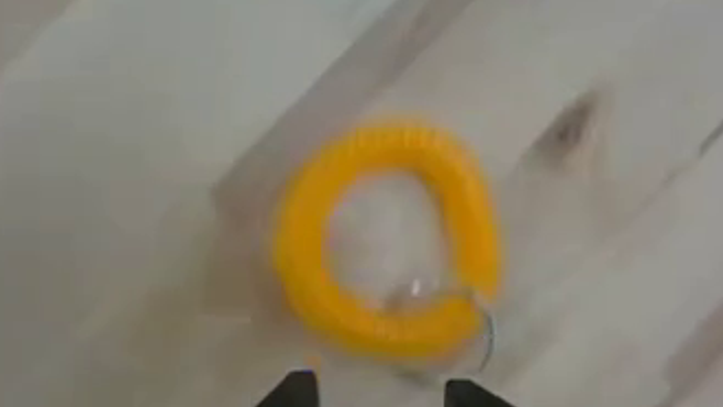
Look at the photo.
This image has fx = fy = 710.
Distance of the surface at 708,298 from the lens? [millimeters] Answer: 184
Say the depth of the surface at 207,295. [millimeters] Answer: 154
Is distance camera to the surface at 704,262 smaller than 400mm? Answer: yep
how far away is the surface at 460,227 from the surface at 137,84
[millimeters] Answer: 78
